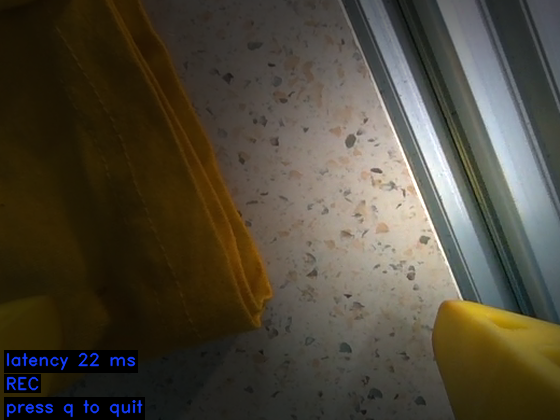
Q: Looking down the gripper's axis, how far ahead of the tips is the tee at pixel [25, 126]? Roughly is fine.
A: 3 cm
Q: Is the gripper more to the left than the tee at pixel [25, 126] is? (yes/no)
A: no
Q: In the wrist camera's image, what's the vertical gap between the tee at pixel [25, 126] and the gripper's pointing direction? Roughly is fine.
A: up 3 cm
